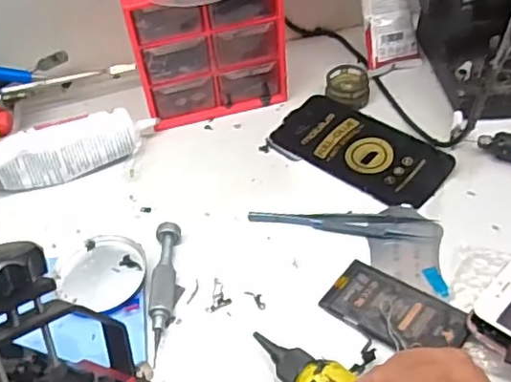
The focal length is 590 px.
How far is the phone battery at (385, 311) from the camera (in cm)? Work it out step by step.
Edge pixels: (333, 283), (463, 345)
Actual size across the line of sight ~ 9.1 cm
Size in pixels = sqrt((463 - 333)**2 + (345 - 283)**2) = 144 px
Distance = focal length * actual size / size in pixels = 590 * 9.1 / 144 = 37.3 cm
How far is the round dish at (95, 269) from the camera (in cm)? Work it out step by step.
Edge pixels: (55, 271), (146, 271)
Actual size across the line of sight ~ 6.3 cm
Size in pixels = 146 - 55 = 91 px
Distance = focal length * actual size / size in pixels = 590 * 6.3 / 91 = 40.8 cm
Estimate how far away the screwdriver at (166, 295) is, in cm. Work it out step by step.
Edge pixels: (162, 222), (155, 367)
Actual size across the line of sight ~ 9.7 cm
Size in pixels = sqrt((162 - 155)**2 + (367 - 222)**2) = 145 px
Distance = focal length * actual size / size in pixels = 590 * 9.7 / 145 = 39.5 cm
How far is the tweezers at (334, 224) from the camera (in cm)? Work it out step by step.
Edge pixels: (250, 221), (438, 223)
Actual size across the line of sight ~ 13.6 cm
Size in pixels = sqrt((438 - 250)**2 + (223 - 221)**2) = 188 px
Distance = focal length * actual size / size in pixels = 590 * 13.6 / 188 = 42.7 cm
